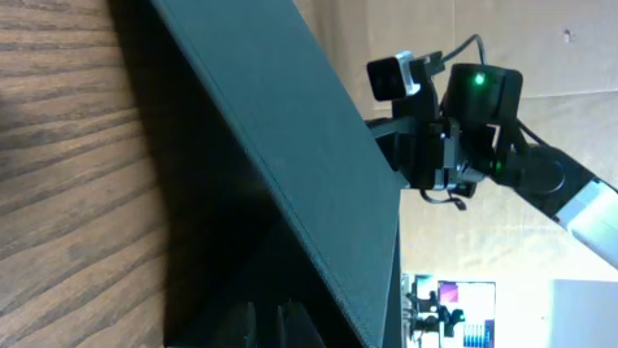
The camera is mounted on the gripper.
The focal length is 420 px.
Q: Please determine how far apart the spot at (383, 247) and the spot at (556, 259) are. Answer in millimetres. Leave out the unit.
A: 931
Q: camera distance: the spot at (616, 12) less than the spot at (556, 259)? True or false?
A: True
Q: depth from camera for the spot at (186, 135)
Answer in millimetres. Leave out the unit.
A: 185
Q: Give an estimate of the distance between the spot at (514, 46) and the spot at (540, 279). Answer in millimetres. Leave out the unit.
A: 520
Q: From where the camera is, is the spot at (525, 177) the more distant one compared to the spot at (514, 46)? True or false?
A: False
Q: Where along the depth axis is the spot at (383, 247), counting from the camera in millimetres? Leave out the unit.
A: 205
